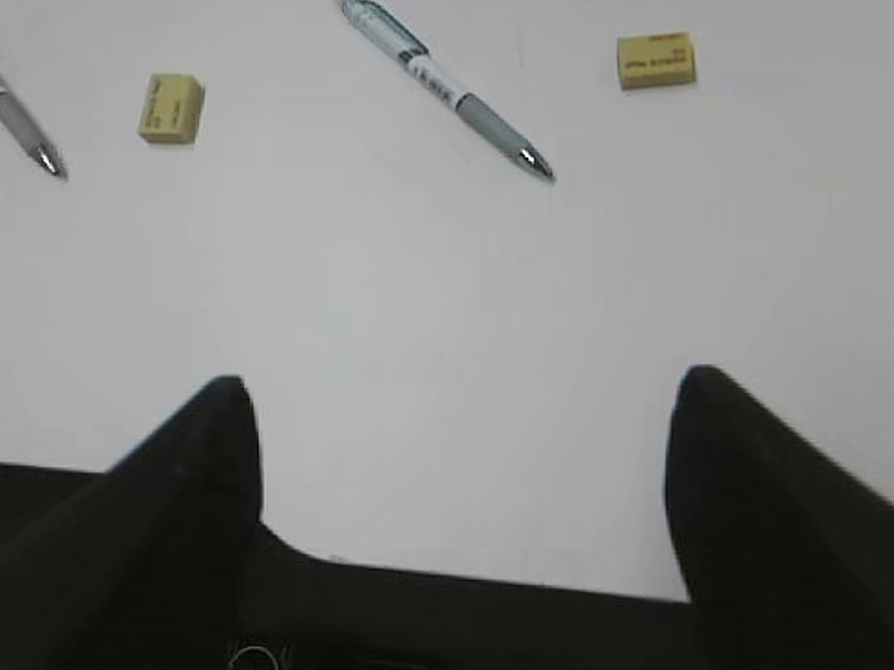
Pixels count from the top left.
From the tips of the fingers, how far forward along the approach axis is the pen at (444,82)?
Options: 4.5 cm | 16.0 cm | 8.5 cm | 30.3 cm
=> 30.3 cm
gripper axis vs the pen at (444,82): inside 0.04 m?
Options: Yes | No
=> Yes
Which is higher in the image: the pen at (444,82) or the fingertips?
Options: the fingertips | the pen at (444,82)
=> the pen at (444,82)
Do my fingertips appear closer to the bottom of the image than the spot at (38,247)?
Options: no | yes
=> yes
